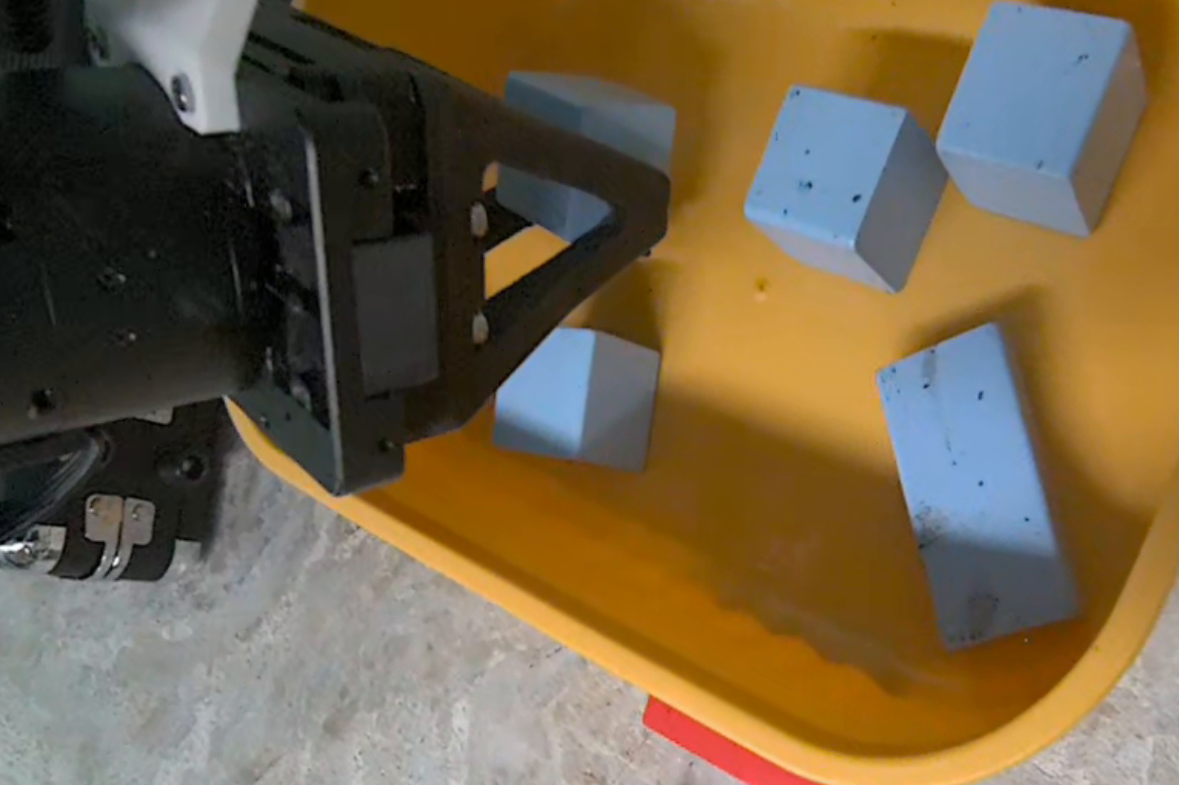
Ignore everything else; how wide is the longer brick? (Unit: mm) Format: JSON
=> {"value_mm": 28}
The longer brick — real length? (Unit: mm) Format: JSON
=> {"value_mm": 59}
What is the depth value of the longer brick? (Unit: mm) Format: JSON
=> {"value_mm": 218}
